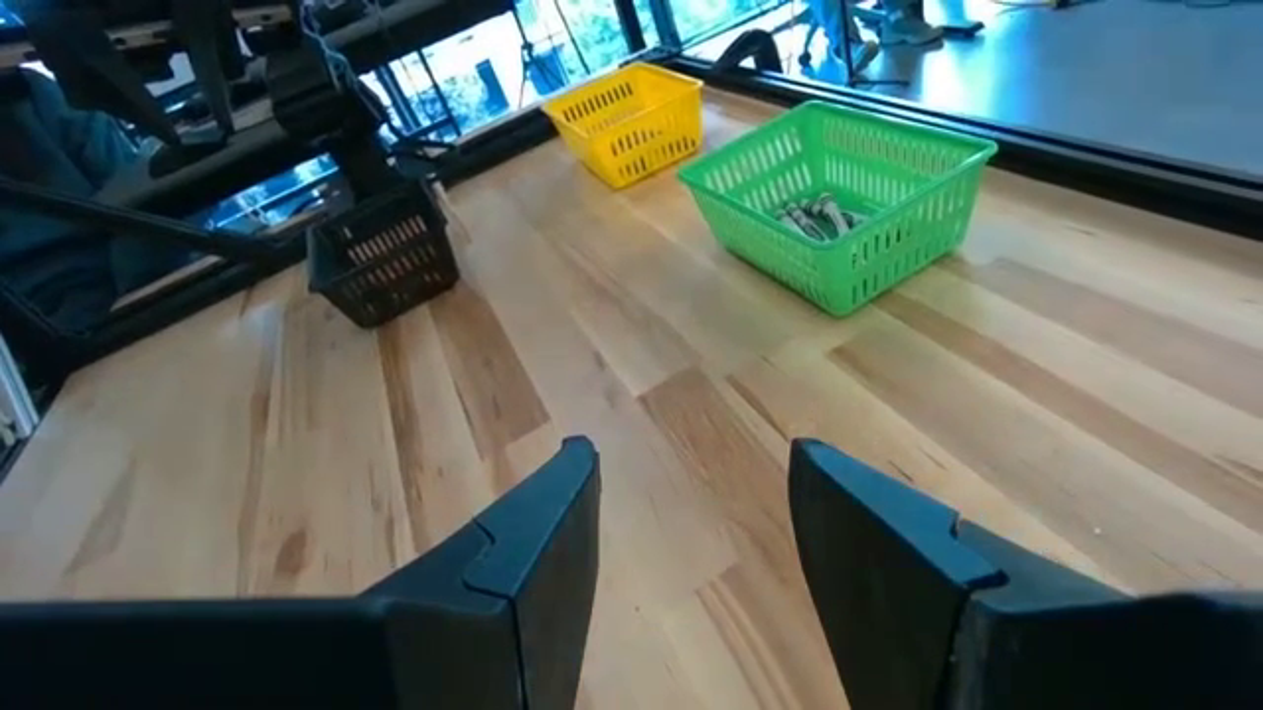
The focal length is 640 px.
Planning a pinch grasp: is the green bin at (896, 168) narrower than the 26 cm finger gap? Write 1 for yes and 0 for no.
1
